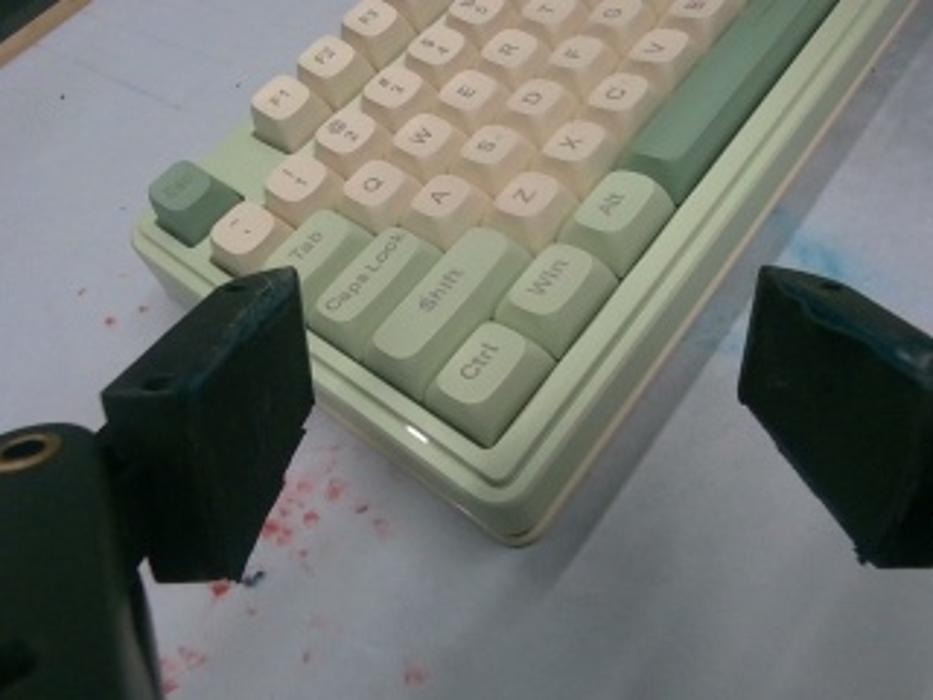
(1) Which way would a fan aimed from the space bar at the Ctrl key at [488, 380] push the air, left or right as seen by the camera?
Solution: left
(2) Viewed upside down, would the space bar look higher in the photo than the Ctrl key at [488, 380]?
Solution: no
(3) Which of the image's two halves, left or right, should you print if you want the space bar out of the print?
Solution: left
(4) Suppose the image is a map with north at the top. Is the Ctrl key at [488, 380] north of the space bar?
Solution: no
